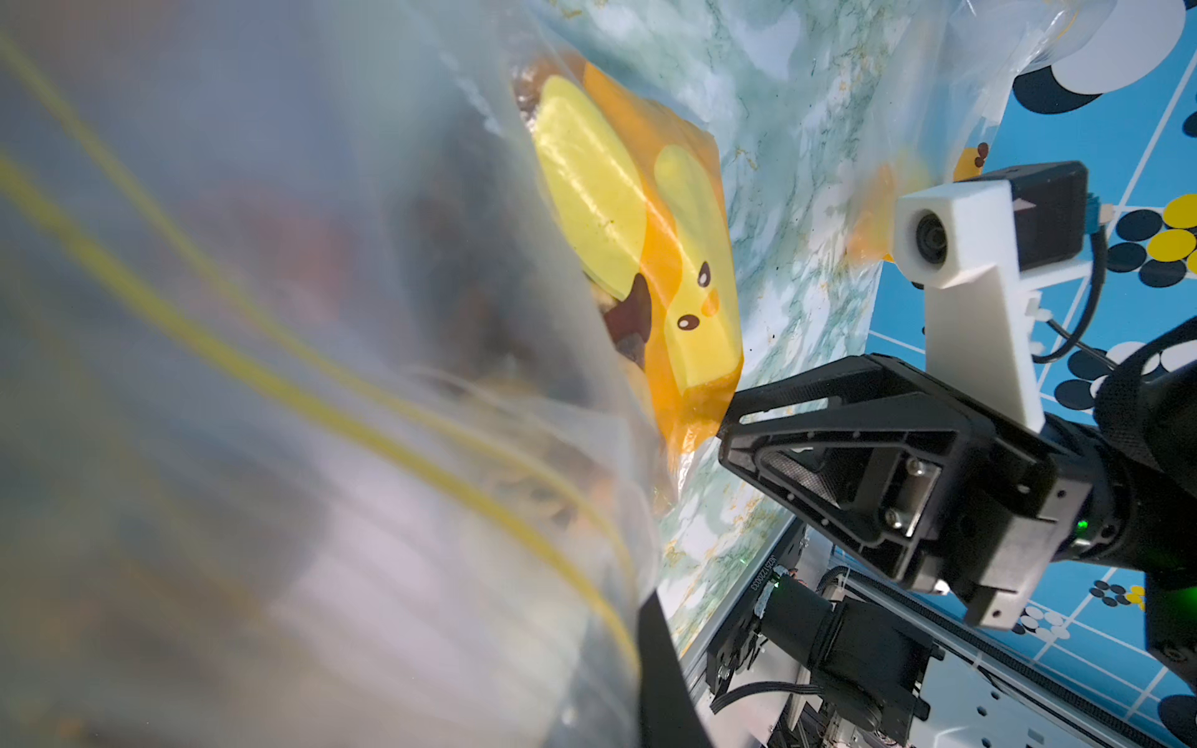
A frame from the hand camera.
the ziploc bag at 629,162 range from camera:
11.0 cm
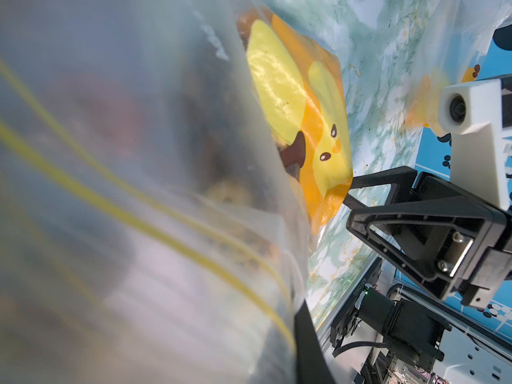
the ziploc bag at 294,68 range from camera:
10.4 cm
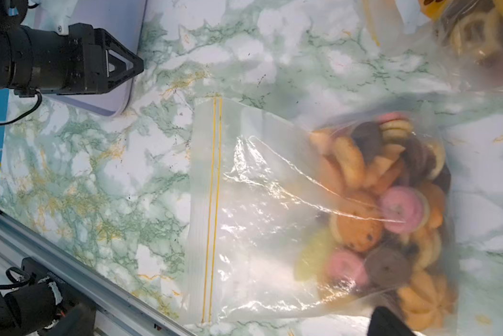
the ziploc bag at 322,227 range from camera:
29.1 cm
